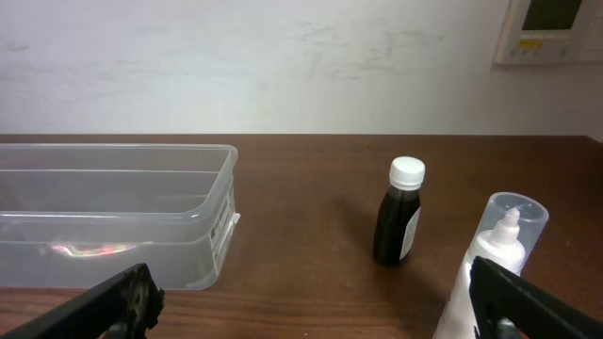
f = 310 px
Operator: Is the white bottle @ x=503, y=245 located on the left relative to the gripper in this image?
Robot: No.
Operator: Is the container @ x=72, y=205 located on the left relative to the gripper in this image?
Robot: Yes.
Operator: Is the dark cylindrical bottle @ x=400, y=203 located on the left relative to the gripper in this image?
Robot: No.
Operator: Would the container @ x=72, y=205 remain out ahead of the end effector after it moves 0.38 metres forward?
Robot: No.
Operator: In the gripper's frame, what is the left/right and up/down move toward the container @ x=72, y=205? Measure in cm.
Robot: 29.6 centimetres to the left and 13.6 centimetres down.
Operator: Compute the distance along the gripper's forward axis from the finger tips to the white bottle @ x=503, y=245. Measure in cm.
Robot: ~6.7 centimetres.
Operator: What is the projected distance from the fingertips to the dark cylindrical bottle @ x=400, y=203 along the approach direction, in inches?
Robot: ~6.9 inches.
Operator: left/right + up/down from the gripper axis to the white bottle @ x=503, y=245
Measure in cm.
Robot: 11.5 centimetres to the right and 4.0 centimetres down.
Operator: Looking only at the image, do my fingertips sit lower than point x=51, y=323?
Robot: No.
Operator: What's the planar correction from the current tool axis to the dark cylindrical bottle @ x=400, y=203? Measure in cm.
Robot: 9.4 centimetres to the right and 7.8 centimetres down.
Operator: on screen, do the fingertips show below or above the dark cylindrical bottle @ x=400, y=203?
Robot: Below.
